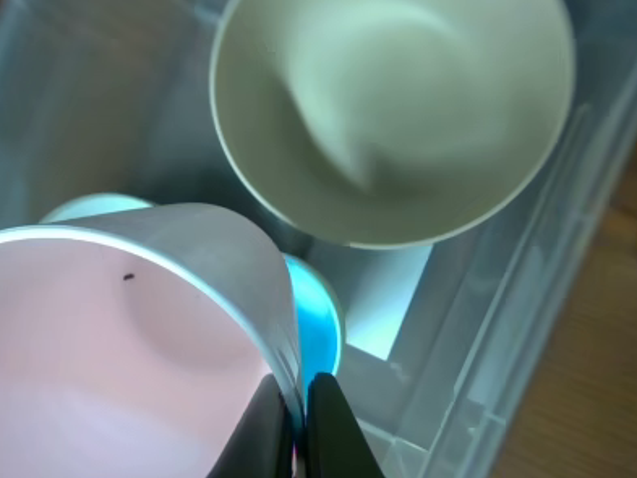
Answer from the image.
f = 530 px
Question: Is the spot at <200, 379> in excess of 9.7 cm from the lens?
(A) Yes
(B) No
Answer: A

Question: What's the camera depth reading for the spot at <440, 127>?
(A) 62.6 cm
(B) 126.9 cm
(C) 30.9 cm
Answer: C

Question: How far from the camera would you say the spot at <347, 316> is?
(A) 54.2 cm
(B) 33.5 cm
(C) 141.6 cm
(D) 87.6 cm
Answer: B

